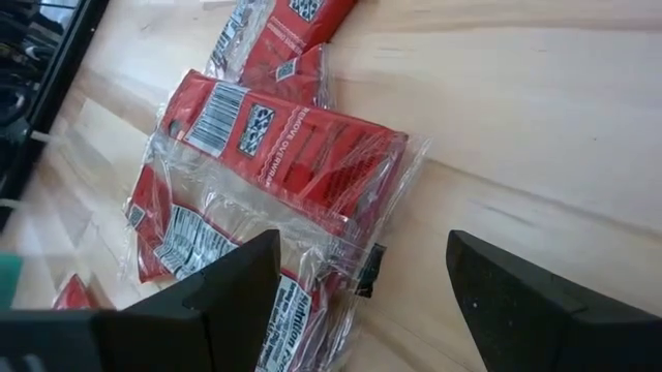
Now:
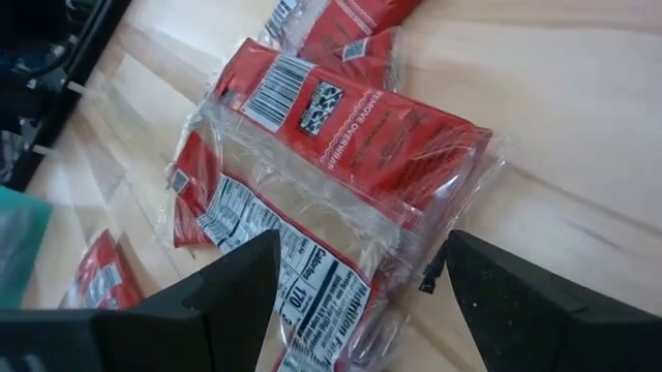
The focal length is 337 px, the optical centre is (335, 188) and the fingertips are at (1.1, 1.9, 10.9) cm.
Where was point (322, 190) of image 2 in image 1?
[261, 208]
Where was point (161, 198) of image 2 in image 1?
[125, 235]
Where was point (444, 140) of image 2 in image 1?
[363, 147]
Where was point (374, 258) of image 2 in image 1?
[311, 268]
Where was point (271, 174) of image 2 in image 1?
[216, 198]
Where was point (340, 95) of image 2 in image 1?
[272, 115]
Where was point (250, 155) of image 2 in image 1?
[197, 182]
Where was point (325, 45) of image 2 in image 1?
[262, 69]
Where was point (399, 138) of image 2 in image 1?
[325, 151]
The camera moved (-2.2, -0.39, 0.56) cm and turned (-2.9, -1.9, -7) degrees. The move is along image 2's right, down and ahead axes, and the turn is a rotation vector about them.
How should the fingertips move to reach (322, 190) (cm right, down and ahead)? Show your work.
Same point in image 1: (261, 208)
Lens distortion: small
Without the rotation = (261, 208) rotated by (2.9, 1.9, 7) degrees = (272, 182)
Disparity in x = 272 − 322 = -50 px
Pixels from centre = 272 − 335 = -63 px
Depth = (focal length × move right − pixels from centre × move ahead) ÷ disparity = (337 × (-2.2) − (-63) × 0.56) ÷ (-50) = (-741.4 − (-35.28)) ÷ (-50) = -706.12 ÷ (-50) = 14.1 cm
Right of the camera = (x − centre x) × depth ÷ focal length = (322 − 335) × 14.1 ÷ 337 = -0.5 cm
Down from the camera = (y − centre y) × depth ÷ focal length = (190 − 188) × 14.1 ÷ 337 = 0.1 cm
Offset = (right, down, depth) − fingertips = (-0.5, 0.1, 14.1) − (1.1, 1.9, 10.9) = (-1.6, -1.8, 3.2) cm
Would closing now pinch that exact spot? no
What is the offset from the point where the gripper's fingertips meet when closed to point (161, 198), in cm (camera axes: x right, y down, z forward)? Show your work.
Same point in image 1: (125, 235)
Lens distortion: small, but the point shifts too little to triangulate reliably
Estimated depth ≈ 27.6 cm
Right of the camera = (x − centre x) × depth ÷ focal length = (161 − 335) × 27.6 ÷ 337 = -14.3 cm
Down from the camera = (y − centre y) × depth ÷ focal length = (198 − 188) × 27.6 ÷ 337 = 0.8 cm
Offset = (right, down, depth) − fingertips = (-14.3, 0.8, 27.6) − (1.1, 1.9, 10.9) = (-15.4, -1.1, 16.7) cm
Would closing now pinch that exact spot? no
